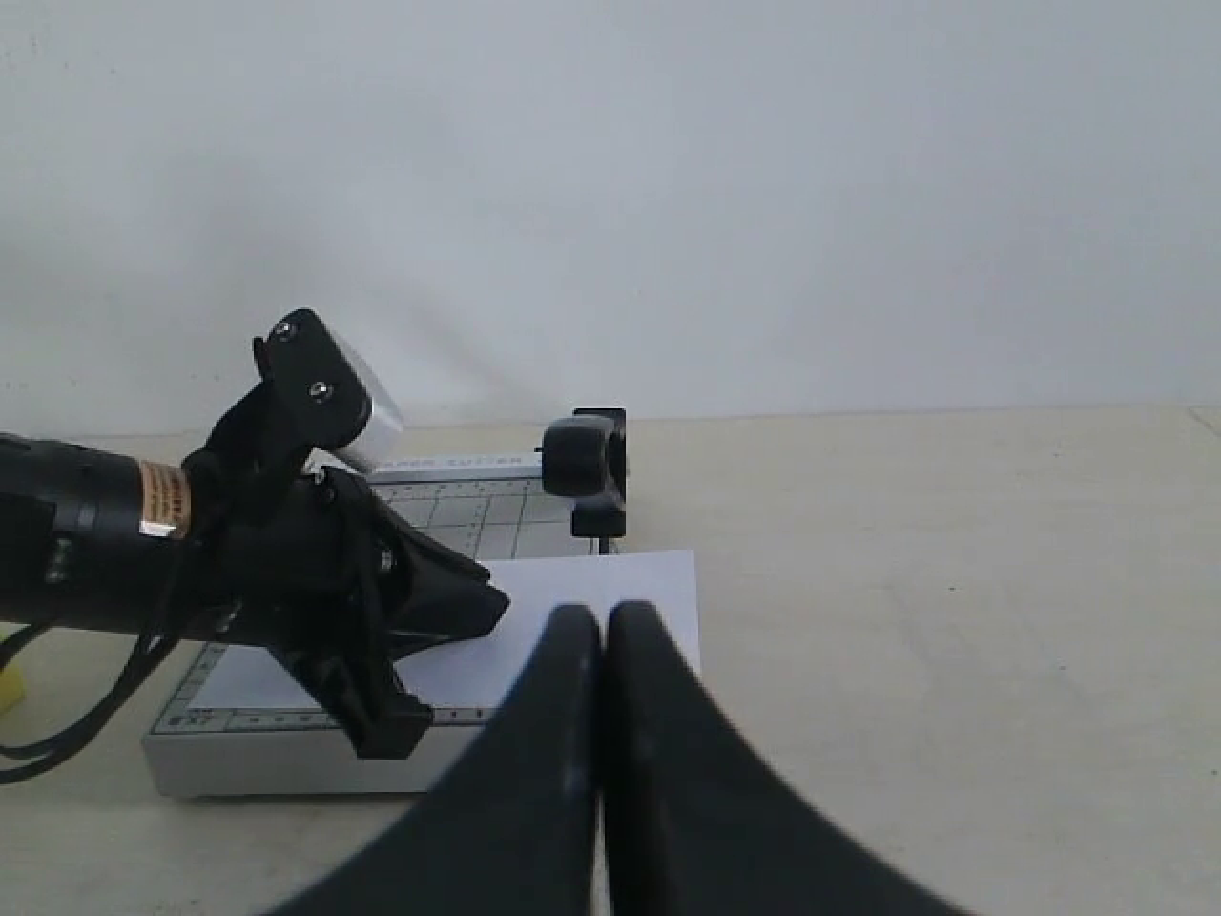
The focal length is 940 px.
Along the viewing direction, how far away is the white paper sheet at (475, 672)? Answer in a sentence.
The white paper sheet at (475, 672) has a depth from the camera of 39.7 centimeters.
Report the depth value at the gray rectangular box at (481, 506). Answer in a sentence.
The gray rectangular box at (481, 506) appears at a camera distance of 52.2 centimeters.
